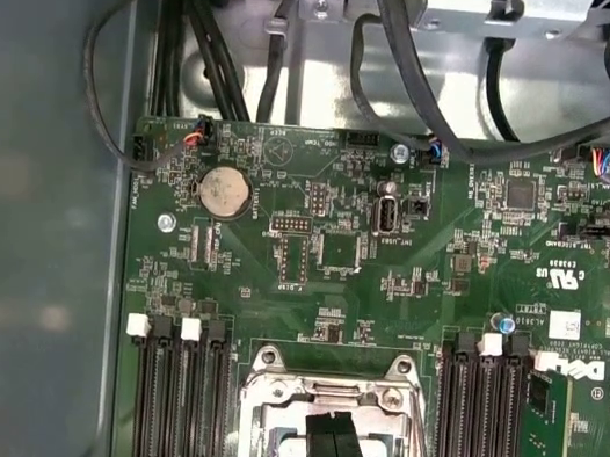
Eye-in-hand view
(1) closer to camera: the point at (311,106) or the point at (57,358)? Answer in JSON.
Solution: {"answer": "point at (57,358)"}
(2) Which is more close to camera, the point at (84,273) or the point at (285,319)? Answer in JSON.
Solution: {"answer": "point at (84,273)"}
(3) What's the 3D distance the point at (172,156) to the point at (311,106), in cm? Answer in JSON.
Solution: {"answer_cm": 6.8}
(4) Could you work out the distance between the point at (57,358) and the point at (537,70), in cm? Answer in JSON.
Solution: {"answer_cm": 22.6}
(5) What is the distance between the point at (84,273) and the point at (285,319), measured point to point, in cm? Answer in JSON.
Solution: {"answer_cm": 7.9}
